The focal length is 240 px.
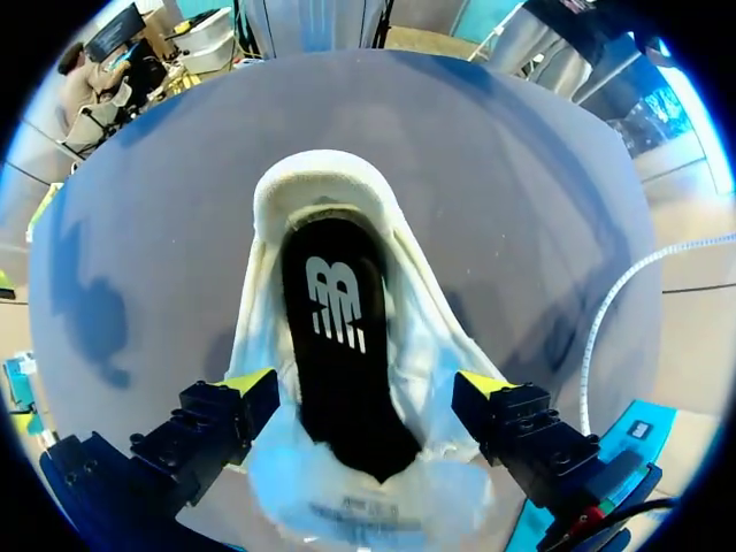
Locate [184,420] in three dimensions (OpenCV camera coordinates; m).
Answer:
(-0.057, 0.043, 0.051)

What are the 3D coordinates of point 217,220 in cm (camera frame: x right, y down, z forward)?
(-12.7, -5.3, 17.7)

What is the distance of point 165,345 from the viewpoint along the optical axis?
0.16m

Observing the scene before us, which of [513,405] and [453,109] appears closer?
[513,405]

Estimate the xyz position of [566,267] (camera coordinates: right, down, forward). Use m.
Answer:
(0.226, -0.016, 0.206)

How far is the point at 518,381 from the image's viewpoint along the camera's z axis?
7.46 inches

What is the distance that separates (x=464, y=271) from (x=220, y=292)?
202 millimetres

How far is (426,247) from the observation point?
0.19m

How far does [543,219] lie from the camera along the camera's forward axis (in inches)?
8.13

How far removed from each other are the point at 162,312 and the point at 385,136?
0.26m

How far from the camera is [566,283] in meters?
0.20

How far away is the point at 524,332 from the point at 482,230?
0.11m

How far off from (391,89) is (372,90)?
22 mm

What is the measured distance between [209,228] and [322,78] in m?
0.20

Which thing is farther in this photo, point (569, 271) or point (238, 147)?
point (569, 271)

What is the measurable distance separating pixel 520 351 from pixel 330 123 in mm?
281

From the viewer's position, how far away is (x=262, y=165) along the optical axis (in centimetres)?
18.4

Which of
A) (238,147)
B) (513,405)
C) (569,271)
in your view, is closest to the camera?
(513,405)

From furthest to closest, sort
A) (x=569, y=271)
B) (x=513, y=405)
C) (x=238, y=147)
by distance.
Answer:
(x=569, y=271) → (x=238, y=147) → (x=513, y=405)

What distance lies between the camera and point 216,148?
0.593ft

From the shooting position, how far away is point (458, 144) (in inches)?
7.98

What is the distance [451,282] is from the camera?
0.624 feet

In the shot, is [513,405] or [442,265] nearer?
[513,405]
